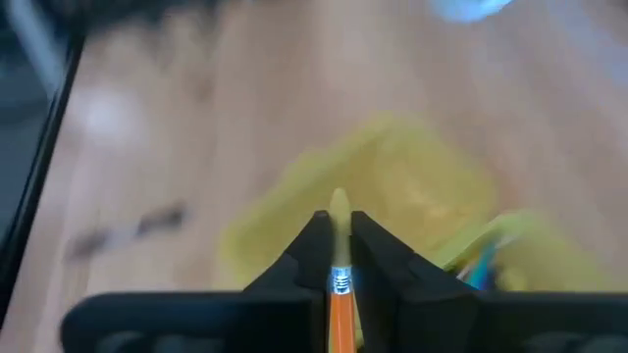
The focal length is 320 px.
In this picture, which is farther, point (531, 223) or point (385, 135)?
point (385, 135)

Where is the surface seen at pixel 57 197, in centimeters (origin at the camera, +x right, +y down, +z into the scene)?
(-30.2, 2.5, 36.7)

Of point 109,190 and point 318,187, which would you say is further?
point 109,190

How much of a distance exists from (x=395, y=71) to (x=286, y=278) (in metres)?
0.330

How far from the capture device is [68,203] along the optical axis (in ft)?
1.180

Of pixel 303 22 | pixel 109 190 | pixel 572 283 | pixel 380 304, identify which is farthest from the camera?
pixel 303 22

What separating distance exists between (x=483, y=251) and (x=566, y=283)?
6.2 cm

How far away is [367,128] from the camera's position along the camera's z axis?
322 millimetres

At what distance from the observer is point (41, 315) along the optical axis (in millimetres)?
305

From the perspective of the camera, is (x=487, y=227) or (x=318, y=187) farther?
(x=318, y=187)

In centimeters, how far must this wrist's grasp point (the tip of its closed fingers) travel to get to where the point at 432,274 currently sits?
4.8

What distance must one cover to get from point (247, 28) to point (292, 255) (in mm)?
427

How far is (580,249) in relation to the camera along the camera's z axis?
0.230 meters

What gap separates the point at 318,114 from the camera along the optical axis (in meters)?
0.342

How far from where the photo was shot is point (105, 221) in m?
0.338

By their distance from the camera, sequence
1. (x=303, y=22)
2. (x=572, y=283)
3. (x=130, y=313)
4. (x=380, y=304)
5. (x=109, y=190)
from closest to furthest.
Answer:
(x=130, y=313), (x=380, y=304), (x=572, y=283), (x=109, y=190), (x=303, y=22)

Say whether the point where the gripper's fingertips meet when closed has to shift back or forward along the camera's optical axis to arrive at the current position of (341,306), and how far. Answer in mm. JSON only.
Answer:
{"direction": "back", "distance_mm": 19}

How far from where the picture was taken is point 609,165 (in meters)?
0.259

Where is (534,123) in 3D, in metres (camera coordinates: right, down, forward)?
(0.204, -0.049, 0.288)

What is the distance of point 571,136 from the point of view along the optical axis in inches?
10.86

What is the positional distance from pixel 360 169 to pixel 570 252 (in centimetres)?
17.6

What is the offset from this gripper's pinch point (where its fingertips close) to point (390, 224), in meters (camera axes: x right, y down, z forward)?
(0.056, 0.023, 0.166)

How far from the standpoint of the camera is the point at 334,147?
0.320 m

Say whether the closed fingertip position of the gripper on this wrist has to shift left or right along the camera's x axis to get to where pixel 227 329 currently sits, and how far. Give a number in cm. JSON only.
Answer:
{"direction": "left", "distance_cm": 2.0}

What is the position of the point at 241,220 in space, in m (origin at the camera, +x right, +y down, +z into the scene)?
(-0.070, 0.043, 0.306)

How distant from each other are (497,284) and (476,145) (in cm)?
12.5
